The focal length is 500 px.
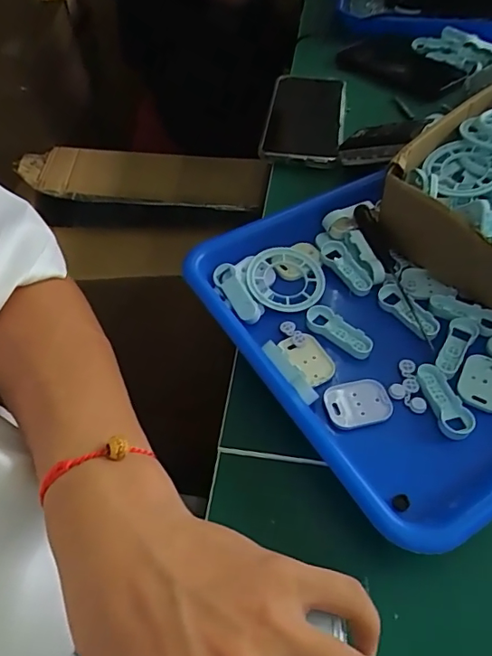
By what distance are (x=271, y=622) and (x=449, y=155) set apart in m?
0.328

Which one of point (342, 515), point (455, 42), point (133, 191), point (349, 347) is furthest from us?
point (133, 191)

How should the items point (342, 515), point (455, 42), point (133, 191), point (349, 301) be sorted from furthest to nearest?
point (133, 191) → point (455, 42) → point (349, 301) → point (342, 515)

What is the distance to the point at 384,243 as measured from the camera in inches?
15.22

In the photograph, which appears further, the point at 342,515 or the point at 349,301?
the point at 349,301

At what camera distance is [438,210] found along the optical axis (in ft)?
1.060

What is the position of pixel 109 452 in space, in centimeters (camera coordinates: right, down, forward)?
(-5.7, 5.2, 20.9)

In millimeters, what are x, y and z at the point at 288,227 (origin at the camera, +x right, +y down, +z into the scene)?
(33, -79, 392)

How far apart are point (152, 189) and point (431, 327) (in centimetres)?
54.3

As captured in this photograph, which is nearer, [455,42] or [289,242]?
[289,242]

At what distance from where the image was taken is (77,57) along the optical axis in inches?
47.50

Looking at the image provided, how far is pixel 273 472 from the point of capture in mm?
298

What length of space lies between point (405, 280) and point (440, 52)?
0.373 meters

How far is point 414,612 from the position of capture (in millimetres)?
247

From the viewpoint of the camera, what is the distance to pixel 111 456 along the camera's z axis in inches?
8.22

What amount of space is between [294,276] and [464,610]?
0.768 feet

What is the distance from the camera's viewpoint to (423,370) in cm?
31.8

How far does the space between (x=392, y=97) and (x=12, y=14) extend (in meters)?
1.180

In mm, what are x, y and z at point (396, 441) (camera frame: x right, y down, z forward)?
(89, 67, 298)

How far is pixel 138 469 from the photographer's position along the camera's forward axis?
8.34 inches

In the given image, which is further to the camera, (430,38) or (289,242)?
(430,38)

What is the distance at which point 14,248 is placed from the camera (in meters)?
0.279
